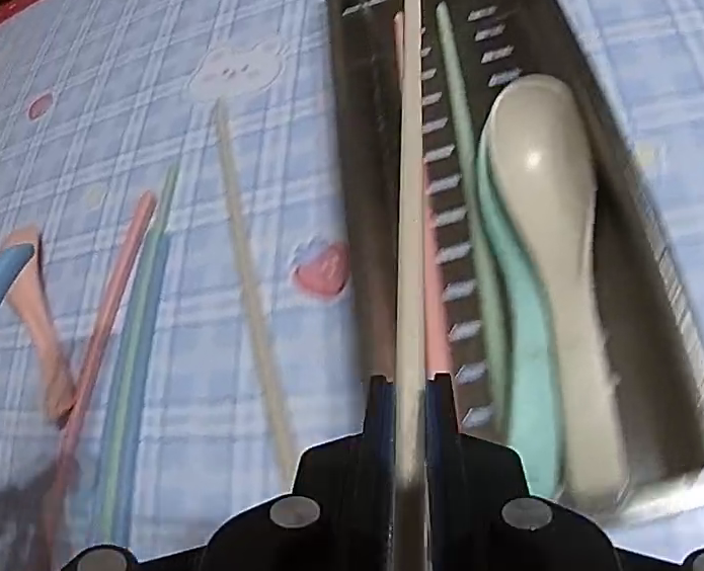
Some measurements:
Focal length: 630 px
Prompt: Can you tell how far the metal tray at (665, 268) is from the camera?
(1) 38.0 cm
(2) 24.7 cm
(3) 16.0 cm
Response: 3

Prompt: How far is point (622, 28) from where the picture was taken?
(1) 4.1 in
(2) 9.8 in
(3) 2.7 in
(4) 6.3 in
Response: 2

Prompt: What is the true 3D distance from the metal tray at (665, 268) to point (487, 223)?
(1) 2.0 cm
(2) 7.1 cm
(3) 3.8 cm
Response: 2

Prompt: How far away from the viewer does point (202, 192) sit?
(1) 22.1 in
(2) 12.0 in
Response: 2

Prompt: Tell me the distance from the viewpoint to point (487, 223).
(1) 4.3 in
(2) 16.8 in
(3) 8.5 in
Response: 3

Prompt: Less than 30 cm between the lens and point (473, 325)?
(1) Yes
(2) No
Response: 1

